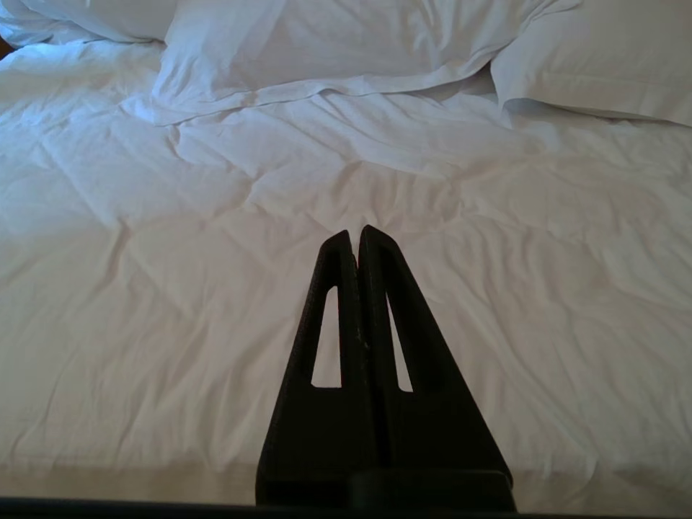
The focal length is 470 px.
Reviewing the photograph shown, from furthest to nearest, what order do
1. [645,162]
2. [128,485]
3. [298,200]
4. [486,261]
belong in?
[645,162] > [298,200] > [486,261] > [128,485]

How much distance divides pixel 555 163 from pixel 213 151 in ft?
1.737

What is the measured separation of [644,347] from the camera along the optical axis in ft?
1.564

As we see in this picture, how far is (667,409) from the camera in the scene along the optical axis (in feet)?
1.428

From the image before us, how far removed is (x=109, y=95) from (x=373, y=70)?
512 millimetres

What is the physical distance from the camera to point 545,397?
1.447ft

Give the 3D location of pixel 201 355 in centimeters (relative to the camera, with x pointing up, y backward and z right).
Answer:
(-9.6, -45.6, -14.6)

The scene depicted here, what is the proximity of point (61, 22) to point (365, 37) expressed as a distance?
0.736 meters

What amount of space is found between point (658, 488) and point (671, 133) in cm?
60.9

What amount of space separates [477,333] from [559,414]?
4.04 inches

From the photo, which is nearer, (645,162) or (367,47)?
(645,162)

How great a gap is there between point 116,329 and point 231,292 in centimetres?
12.6

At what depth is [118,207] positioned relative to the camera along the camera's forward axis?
0.624 meters

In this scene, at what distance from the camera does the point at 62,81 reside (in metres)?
0.915

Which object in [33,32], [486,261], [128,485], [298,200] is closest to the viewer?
[128,485]

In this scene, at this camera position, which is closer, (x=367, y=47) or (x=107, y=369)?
(x=107, y=369)

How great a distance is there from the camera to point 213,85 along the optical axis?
2.766ft

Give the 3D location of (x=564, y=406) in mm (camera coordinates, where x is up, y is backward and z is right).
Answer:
(-136, -436, 199)

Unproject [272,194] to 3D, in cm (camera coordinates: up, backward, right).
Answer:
(9.3, -65.5, -10.6)

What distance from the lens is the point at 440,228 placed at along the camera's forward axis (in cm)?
60.9

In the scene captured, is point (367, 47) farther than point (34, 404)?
Yes

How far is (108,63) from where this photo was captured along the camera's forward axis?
982mm

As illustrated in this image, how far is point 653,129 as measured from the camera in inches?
31.29
